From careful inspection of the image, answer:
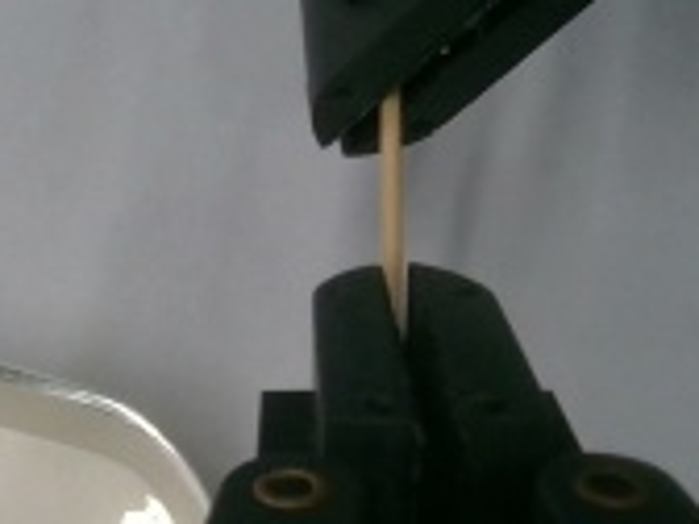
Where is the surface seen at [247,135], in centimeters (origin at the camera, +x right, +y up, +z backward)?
(-1.9, 2.3, -16.5)

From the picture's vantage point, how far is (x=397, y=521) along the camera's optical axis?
77 mm

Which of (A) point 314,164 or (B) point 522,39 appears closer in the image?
(B) point 522,39

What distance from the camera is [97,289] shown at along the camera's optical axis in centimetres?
15.7

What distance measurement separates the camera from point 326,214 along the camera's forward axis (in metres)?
0.160

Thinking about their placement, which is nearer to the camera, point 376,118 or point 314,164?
point 376,118

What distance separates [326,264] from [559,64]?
0.056 m

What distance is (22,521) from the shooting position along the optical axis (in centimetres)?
14.4

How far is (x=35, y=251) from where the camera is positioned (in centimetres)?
15.9

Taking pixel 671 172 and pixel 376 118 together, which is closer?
pixel 376 118

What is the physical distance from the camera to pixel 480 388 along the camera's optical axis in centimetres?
8.1

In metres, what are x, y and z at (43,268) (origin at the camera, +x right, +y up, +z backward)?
(-0.055, -0.001, -0.159)

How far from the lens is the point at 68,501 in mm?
145

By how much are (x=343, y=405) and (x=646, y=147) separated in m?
0.104

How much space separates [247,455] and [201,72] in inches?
2.79

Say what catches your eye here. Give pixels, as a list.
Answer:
- thin wooden skewer [389, 210]

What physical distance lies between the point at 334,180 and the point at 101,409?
58 millimetres

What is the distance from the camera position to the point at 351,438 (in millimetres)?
77
